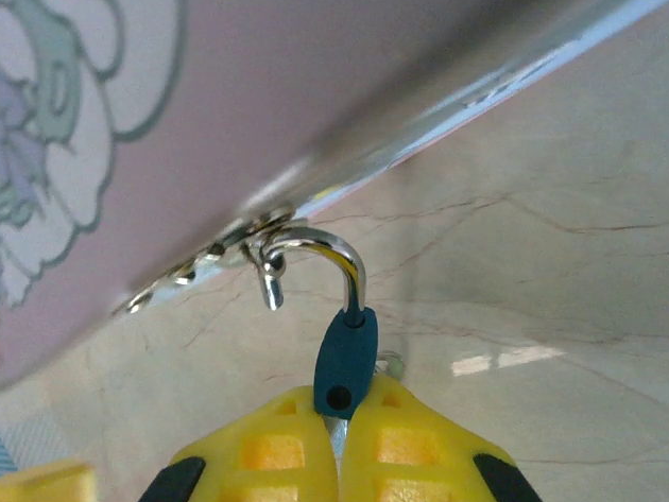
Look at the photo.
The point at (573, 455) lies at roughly 4.1 inches from the camera.
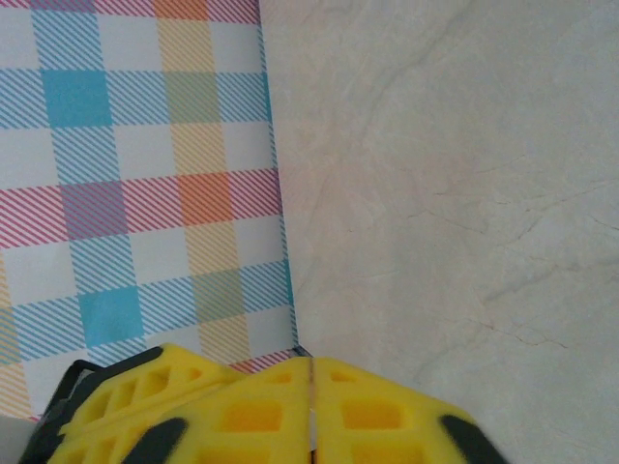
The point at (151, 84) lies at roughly 24.8 inches from the camera.
